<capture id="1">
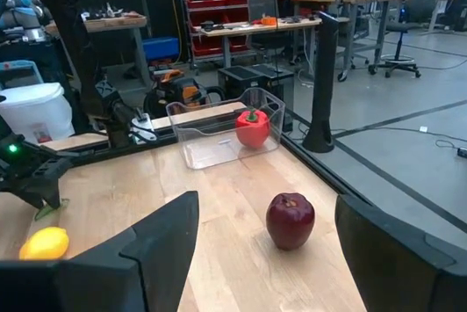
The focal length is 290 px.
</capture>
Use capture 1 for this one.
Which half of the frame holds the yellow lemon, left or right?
Left
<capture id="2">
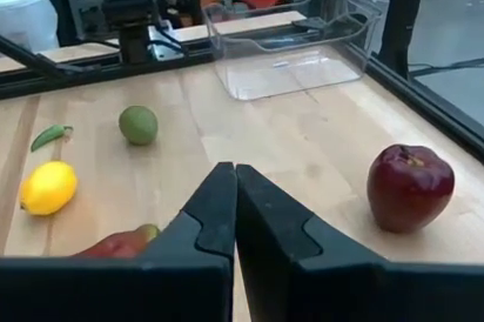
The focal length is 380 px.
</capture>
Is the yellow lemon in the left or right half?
Left
